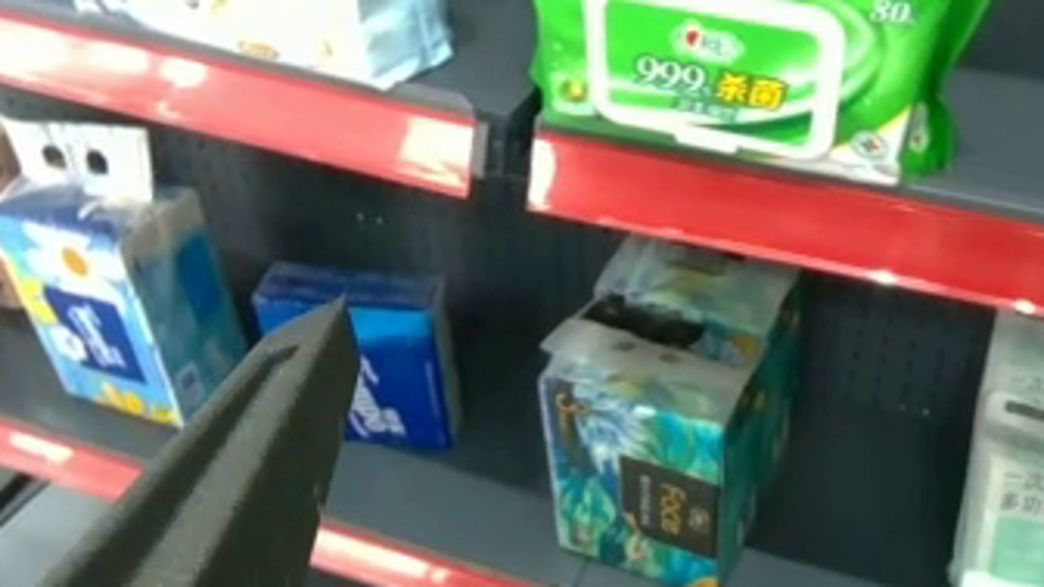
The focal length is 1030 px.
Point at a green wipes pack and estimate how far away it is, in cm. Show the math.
Position in the image: (744, 17)
Endpoints: (532, 11), (962, 54)
Size in the image = √((962 - 532)² + (54 - 11)²) = 432 px
True size ≈ 18.7 cm
Depth = focal length × true size / size in the image = 1030 × 18.7 / 432 = 44.6 cm
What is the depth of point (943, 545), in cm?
80.4
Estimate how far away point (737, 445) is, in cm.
67.9
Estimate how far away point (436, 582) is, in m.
0.767
